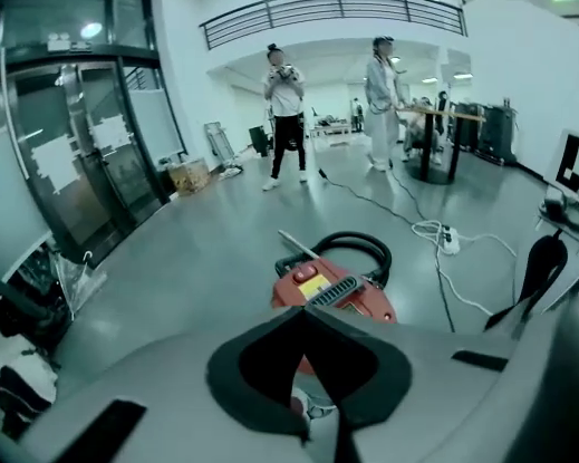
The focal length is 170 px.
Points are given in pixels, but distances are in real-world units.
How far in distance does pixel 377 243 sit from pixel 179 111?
3.708 m

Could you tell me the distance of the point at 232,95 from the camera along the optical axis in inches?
157.85

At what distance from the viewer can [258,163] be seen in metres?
3.482

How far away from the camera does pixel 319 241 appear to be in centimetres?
109.4

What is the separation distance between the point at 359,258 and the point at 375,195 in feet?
2.754

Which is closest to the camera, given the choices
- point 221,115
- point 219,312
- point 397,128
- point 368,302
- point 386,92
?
point 368,302

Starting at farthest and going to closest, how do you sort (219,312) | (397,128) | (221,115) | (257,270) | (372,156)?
(221,115), (372,156), (397,128), (257,270), (219,312)

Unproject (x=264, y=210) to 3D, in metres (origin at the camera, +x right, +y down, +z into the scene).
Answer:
(-0.238, -0.204, 1.611)

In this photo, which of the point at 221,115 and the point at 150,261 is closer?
the point at 150,261

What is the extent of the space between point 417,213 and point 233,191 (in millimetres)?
2158

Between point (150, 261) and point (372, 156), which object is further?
point (372, 156)

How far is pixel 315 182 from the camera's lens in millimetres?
1972

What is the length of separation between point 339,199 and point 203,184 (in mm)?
2439

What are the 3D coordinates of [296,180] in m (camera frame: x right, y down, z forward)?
(0.084, -0.674, 2.145)

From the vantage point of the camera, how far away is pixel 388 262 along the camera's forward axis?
0.755 m

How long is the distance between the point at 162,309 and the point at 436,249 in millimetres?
1699

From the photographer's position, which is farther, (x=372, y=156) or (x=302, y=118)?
(x=372, y=156)

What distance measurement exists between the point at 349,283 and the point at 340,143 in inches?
179.04

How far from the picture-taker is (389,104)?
131.1 cm

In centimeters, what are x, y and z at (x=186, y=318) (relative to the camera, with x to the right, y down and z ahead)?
(-55.6, 47.1, 79.1)

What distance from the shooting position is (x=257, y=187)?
2.176 metres

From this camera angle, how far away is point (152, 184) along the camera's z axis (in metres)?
2.220

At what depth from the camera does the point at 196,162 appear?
261.1cm
